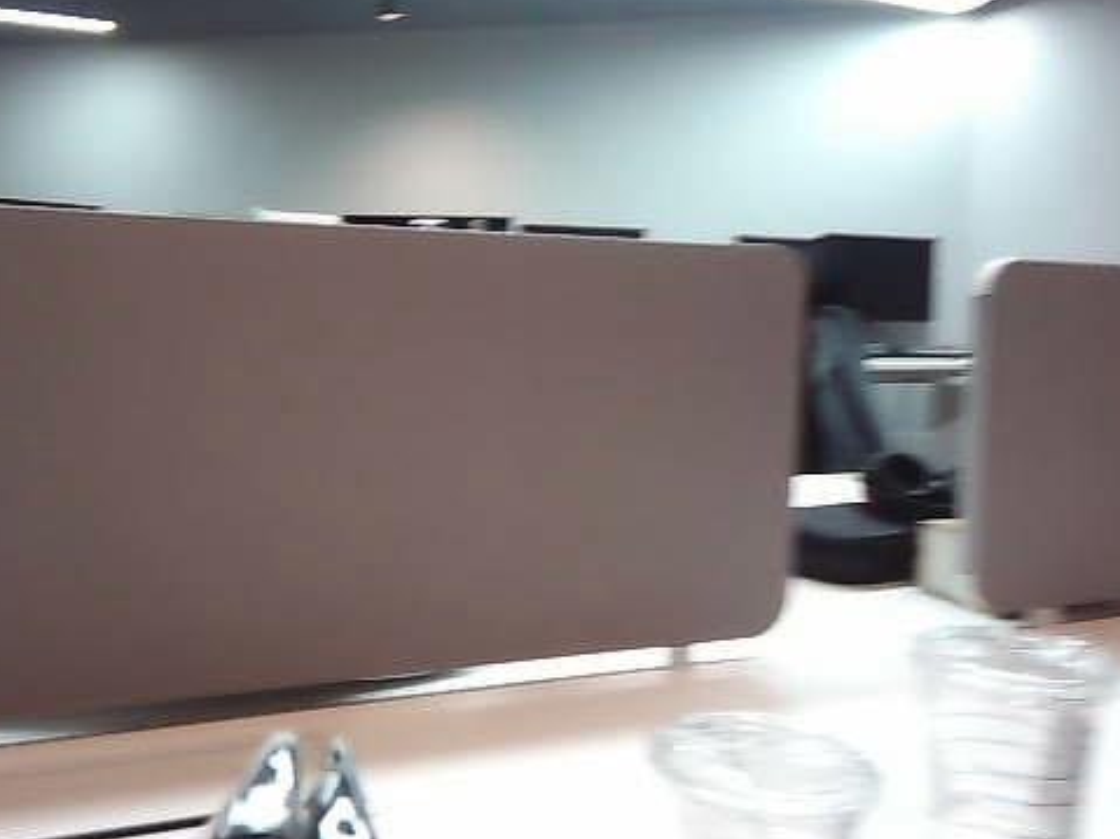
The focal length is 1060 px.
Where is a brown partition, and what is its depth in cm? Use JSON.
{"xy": [209, 454], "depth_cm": 70.9}
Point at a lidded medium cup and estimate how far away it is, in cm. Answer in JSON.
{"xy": [1006, 756], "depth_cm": 52.8}
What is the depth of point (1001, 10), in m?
5.000
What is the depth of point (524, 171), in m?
5.286
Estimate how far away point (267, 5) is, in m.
5.333
